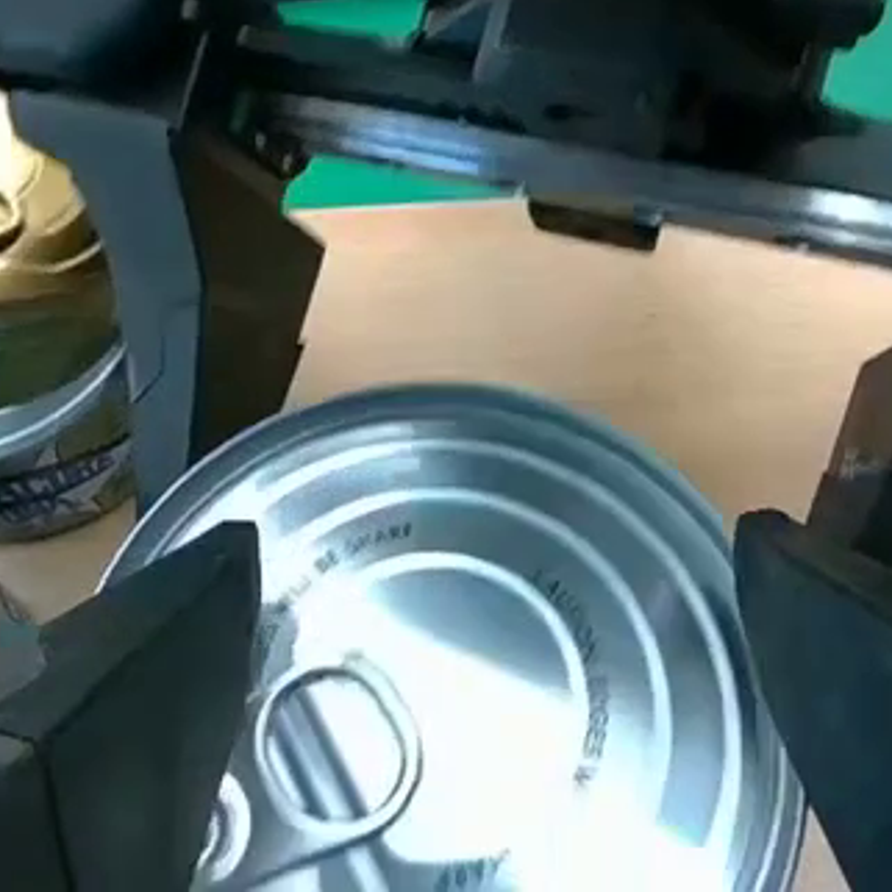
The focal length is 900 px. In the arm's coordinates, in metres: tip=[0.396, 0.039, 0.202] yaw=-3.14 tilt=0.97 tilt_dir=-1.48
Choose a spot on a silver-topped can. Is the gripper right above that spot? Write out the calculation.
Silver-topped can: pixel (440, 584)
Where the gripper would land: (511, 617)
Error right in the picture: about -0.010 m
Error up in the picture: about 0.004 m
Picture right, in the arm's axes = (cos(yaw), sin(yaw)) = (cos(-3.14), sin(-3.14)) = (-1.000, -0.002)
Picture up, in the arm's axes = (-sin(yaw), cos(yaw)) = (0.002, -1.000)
Move = error right * picture right + error up * picture up = -0.010 * (-1.000, -0.002) + 0.004 * (0.002, -1.000) = (0.010, -0.004) m
Target = tip + move = (0.396, 0.039) + (0.010, -0.004) = (0.406, 0.035) m
Distance to move = sqrt(0.010^2 + (-0.004)^2) = 0.011 m
Lined up (within 0.02 m)? 0.011 < 0.02, so yes
